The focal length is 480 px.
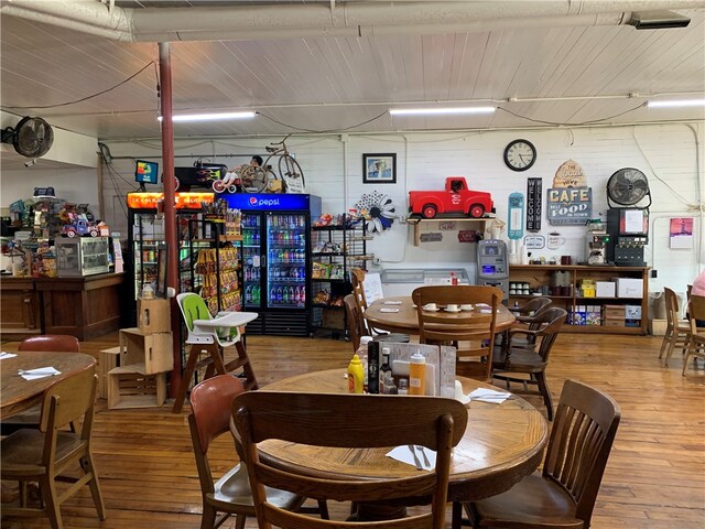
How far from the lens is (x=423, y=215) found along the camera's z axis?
731 centimetres

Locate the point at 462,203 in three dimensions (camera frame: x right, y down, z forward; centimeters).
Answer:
(167, -93, 727)

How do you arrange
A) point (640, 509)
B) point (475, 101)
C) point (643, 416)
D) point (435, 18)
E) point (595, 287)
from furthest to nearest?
point (595, 287) > point (475, 101) > point (643, 416) > point (435, 18) > point (640, 509)

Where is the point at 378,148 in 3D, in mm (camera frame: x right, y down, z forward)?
(429, -1927, 7895)

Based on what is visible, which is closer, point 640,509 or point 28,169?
point 640,509

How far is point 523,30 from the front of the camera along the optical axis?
356 centimetres

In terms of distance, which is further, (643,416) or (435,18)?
(643,416)

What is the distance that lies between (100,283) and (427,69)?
550cm

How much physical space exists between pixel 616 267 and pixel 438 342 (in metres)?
4.67

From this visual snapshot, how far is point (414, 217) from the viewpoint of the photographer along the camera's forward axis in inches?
292

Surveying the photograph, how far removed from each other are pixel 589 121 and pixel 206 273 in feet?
20.0

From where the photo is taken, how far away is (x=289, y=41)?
4113 millimetres

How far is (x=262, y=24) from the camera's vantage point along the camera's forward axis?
3359 mm

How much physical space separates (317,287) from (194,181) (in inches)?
99.1

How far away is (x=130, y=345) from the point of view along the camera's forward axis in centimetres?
445

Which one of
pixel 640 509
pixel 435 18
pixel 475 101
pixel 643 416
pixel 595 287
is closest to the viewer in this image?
pixel 640 509

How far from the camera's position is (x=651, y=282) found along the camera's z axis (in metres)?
7.42

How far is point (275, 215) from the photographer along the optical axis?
723 centimetres

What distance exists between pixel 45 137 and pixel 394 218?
204 inches

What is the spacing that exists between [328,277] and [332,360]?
1704 mm

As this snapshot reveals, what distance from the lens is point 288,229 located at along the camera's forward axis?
7.30 metres

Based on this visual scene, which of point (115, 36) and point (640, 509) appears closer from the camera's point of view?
point (640, 509)

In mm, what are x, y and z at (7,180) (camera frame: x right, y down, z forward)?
(-6125, -1495, 8445)
